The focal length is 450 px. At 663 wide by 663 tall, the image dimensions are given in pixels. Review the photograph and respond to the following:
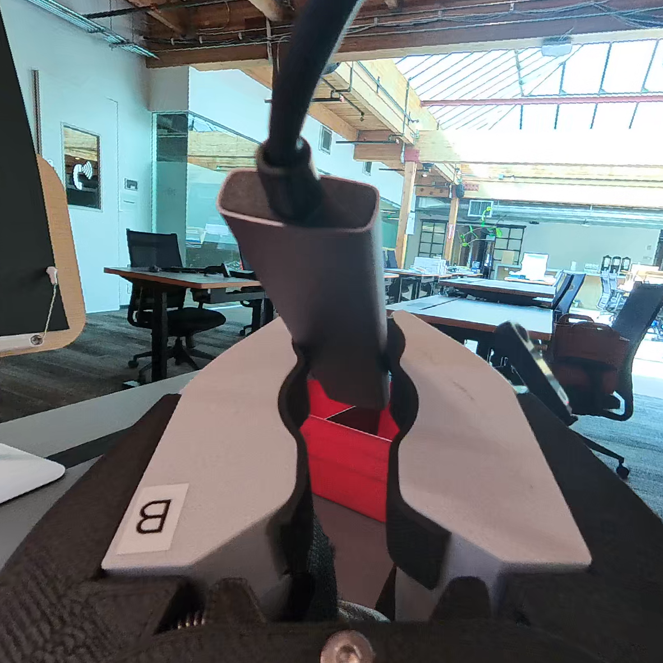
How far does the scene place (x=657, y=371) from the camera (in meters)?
4.57

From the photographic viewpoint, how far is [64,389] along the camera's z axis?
2885mm

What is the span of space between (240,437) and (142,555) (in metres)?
0.03

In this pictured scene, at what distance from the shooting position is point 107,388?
294.5cm

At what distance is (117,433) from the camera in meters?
0.67

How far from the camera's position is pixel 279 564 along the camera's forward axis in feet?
0.20

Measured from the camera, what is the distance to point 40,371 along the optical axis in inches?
125.29

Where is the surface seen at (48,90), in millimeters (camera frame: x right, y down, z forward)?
(-2750, -2329, 4695)

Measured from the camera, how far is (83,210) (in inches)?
204.06

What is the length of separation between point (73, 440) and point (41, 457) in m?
0.06

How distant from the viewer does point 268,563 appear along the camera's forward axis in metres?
0.06

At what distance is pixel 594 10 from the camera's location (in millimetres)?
3580

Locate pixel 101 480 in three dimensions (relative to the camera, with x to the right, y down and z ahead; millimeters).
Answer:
(-40, 27, 81)

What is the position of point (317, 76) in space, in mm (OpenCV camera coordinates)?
(-2, -34, 63)
